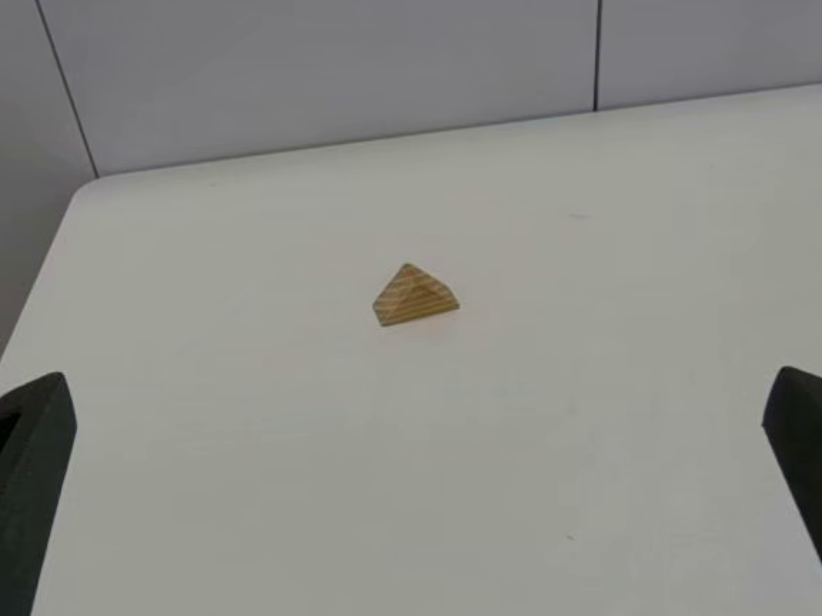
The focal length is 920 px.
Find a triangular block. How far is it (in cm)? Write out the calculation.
Location: (413, 295)
Edges: (375, 300), (442, 283)
Apparent size = sqrt((442 - 375)^2 + (300 - 283)^2) = 69 px
Real size ≈ 4.1 cm
Distance from the camera = focal length * real size / apparent size = 920 * 4.1 / 69 = 54.7 cm
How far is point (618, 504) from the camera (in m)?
0.421
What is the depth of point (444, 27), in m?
0.662
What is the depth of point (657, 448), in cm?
44.4
